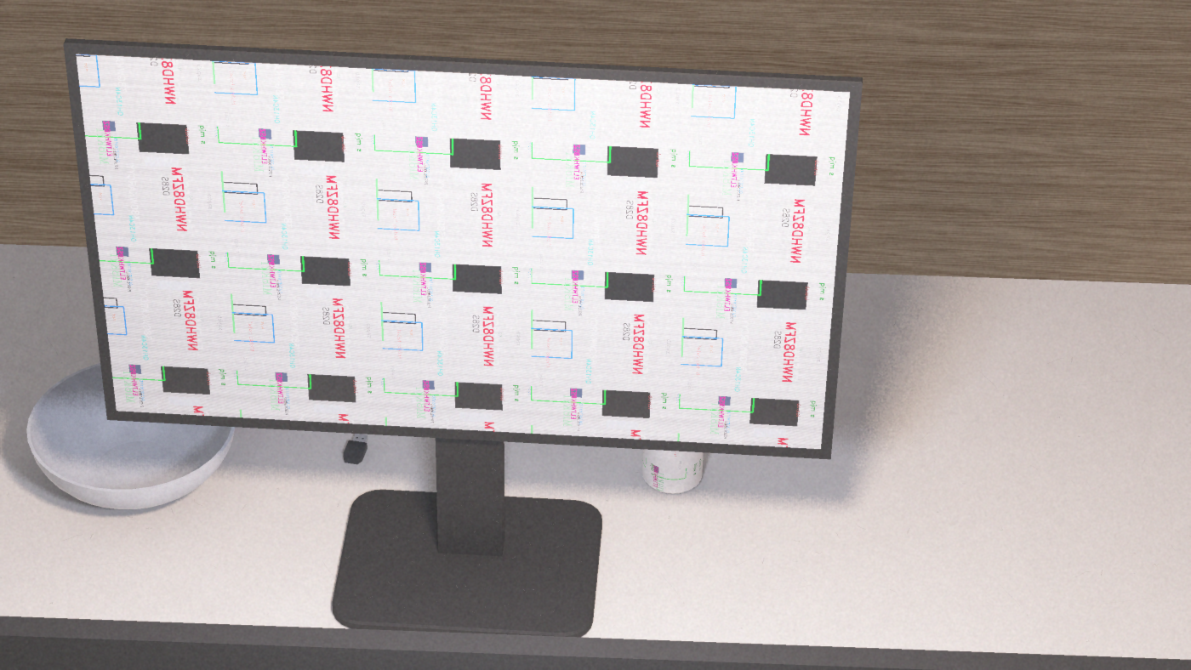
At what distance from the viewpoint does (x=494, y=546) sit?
99.56 inches

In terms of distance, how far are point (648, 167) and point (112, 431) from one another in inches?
25.85

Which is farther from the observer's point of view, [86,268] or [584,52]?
[584,52]

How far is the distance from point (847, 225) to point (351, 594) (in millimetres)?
545

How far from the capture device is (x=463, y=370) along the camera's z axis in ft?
7.864

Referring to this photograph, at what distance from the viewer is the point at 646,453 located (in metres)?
2.600

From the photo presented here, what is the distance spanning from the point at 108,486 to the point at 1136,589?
898 mm

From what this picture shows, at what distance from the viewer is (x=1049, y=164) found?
4.368m

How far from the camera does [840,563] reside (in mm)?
2550

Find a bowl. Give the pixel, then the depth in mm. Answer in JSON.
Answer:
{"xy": [118, 448], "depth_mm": 2648}

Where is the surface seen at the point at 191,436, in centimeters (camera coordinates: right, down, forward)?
(-36.1, 9.1, 265.2)

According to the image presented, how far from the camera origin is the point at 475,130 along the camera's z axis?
2249 mm

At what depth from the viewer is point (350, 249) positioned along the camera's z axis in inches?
91.65

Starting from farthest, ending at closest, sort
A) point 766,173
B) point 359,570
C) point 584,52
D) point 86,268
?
point 584,52, point 86,268, point 359,570, point 766,173

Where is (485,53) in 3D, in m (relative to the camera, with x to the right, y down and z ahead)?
(-0.170, -0.436, 4.580)

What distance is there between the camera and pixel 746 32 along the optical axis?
4635mm

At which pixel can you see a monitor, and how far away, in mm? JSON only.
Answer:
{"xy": [466, 281], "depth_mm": 2340}

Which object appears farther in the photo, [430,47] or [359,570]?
[430,47]

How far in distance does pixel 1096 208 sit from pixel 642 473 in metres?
1.817
